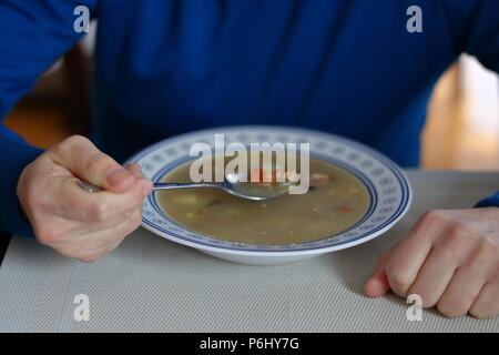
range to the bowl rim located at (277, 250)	79.3 centimetres
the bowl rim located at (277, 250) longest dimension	24.1 centimetres
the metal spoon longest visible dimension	18.2 centimetres
